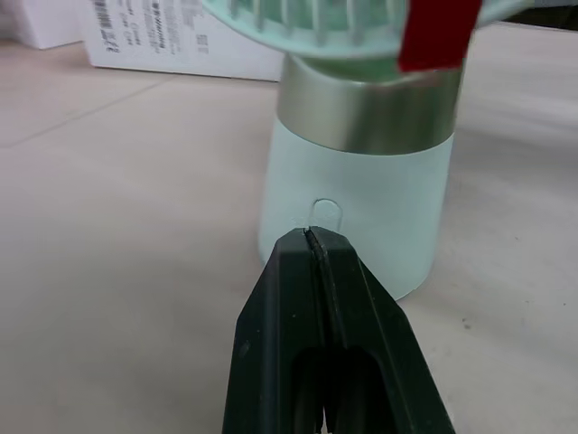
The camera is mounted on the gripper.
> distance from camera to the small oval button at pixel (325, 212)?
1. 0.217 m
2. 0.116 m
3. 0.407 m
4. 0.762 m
2
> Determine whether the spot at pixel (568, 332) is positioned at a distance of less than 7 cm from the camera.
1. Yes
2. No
2
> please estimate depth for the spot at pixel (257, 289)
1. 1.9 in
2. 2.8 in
2
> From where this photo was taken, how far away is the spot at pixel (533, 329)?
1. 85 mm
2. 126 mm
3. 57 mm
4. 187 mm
2
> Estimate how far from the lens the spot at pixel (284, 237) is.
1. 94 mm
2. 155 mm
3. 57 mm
1
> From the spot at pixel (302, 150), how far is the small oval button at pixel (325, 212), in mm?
21 mm
